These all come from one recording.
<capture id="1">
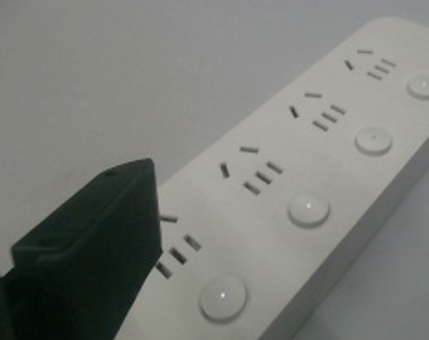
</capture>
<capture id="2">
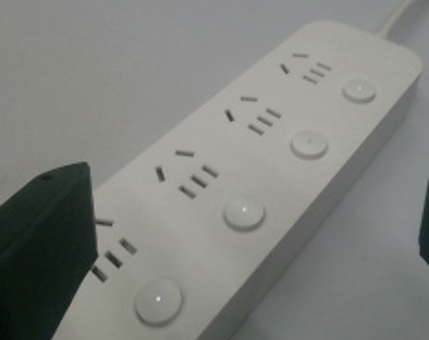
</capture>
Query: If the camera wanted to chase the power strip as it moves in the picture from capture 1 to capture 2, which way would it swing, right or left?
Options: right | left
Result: left
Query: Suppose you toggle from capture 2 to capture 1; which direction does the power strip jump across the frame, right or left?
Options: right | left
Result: right
